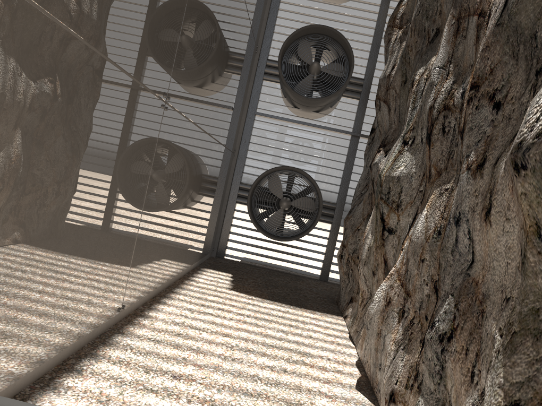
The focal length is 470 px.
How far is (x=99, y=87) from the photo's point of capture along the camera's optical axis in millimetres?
3542

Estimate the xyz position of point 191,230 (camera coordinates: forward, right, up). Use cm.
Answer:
(817, -138, -47)

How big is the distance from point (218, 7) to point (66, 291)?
4.56 metres

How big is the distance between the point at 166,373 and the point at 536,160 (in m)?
3.49

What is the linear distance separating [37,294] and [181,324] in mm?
2650

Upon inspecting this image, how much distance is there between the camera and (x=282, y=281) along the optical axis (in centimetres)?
1007

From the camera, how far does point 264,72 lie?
11.4 m

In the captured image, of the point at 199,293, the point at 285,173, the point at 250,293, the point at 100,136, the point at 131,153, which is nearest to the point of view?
the point at 100,136

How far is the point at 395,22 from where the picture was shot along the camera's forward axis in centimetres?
863

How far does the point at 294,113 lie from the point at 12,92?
923cm

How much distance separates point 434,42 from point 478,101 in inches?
115

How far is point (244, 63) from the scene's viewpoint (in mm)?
9866

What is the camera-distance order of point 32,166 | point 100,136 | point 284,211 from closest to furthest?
point 32,166, point 100,136, point 284,211

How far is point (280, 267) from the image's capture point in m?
11.4

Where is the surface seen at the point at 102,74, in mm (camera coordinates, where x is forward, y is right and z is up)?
(3556, -1269, 970)

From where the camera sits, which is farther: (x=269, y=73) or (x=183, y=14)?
(x=269, y=73)

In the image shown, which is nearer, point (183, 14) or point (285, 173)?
point (183, 14)

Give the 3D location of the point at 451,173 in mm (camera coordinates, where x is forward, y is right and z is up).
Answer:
(4175, 1603, 259)

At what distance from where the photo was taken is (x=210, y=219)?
987cm

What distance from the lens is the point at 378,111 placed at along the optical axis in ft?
28.5

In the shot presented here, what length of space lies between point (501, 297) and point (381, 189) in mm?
3170

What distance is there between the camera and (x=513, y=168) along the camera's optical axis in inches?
91.7

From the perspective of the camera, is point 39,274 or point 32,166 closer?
point 32,166
